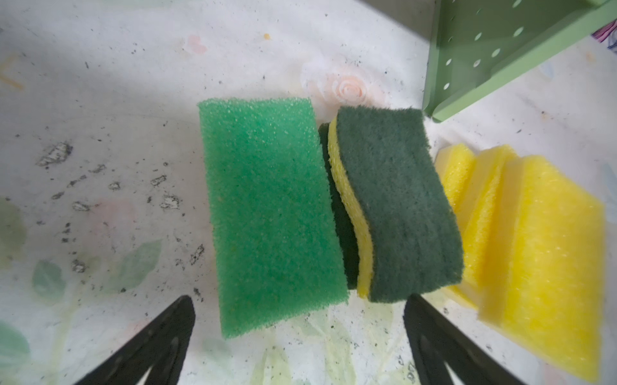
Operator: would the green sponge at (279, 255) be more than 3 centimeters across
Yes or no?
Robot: Yes.
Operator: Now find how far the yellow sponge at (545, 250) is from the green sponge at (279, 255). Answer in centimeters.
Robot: About 16.3 centimeters.
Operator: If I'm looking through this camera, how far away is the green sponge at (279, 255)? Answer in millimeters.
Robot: The green sponge at (279, 255) sits about 113 millimeters away.
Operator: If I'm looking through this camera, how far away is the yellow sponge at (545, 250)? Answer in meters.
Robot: About 0.133 meters.
